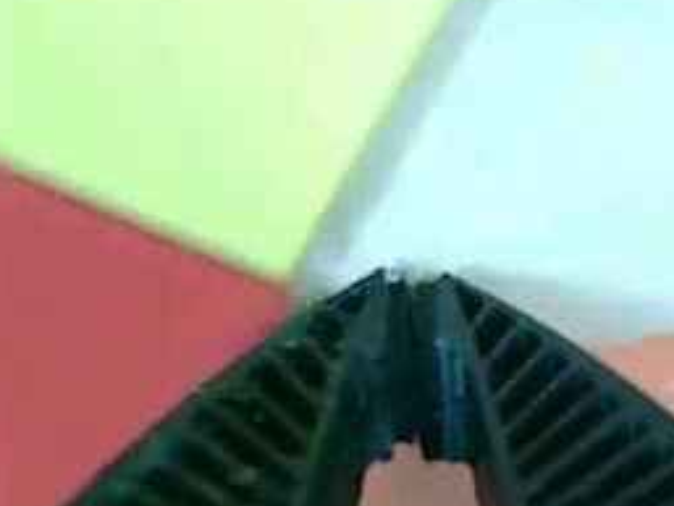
Question: please estimate depth for point [268, 384]
Use centimetres. Digits only.
Answer: 11.6

Question: Now find how far point [649, 258] is from point [247, 176]. Use centimetres. Digits only.
Answer: 4.5

Question: how far away is point [182, 85] from the camera in this shot
Use centimetres. Digits only.
Answer: 12.7

Question: Where along the depth axis is point [229, 1], counting from the camera? Use centimetres. Digits only.
Answer: 12.2

Question: depth from camera for point [612, 237]
Use centimetres. Digits only.
Answer: 12.9

Question: What distance separates point [649, 258] from the camera? Use centimetres. Digits only.
Answer: 12.9

Question: Give the depth of point [515, 292] relative to the camera. Use centimetres. Digits only.
Answer: 13.5

